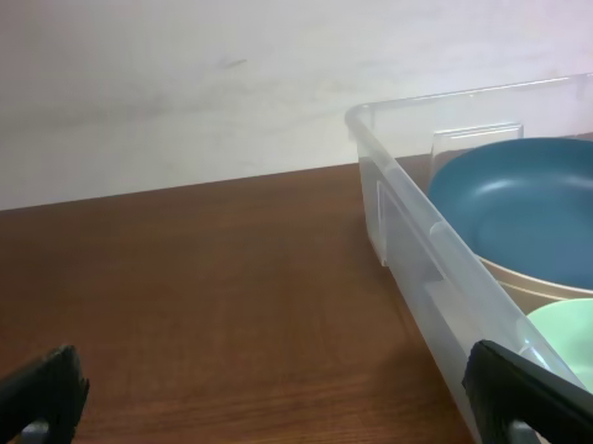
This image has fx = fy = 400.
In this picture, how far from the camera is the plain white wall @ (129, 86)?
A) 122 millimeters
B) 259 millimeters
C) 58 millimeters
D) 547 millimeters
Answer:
D
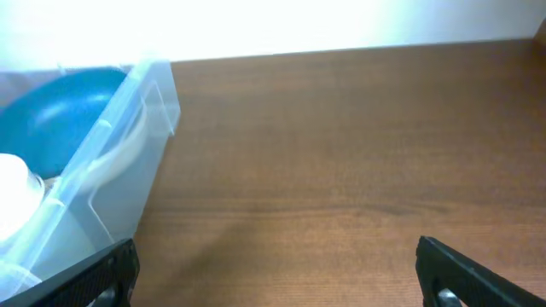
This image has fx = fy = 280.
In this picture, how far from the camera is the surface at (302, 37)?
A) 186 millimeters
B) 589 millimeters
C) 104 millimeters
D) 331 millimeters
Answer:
B
